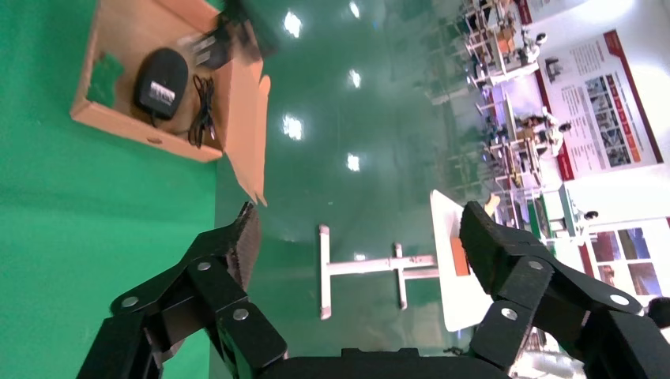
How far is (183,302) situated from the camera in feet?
0.318

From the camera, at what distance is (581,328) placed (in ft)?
0.311

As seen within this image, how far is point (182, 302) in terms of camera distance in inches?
3.81
